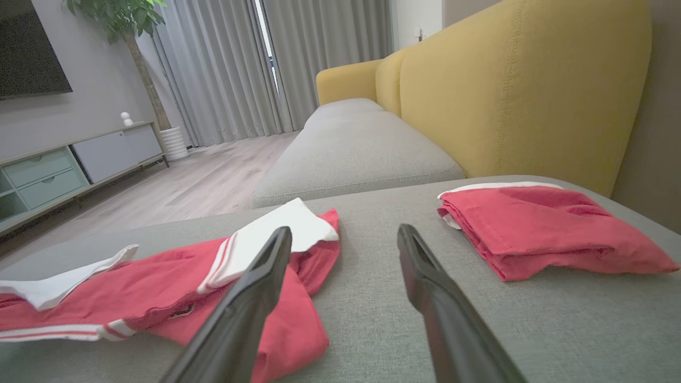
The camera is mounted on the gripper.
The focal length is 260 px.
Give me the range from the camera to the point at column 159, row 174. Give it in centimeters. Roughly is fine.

approximately 261 cm

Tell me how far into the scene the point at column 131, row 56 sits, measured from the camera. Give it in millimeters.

approximately 2843 mm

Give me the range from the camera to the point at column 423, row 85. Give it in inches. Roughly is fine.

approximately 40 in

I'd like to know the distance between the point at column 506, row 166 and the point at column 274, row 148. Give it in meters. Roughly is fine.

approximately 2.55 m

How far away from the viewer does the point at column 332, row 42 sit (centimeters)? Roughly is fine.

approximately 323 cm

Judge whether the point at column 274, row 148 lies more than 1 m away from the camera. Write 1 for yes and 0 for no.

1

